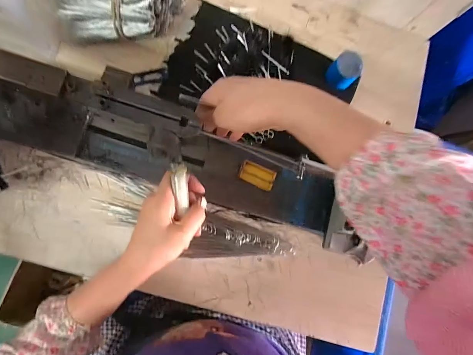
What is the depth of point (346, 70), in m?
0.437
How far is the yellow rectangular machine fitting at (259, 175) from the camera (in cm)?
39.6
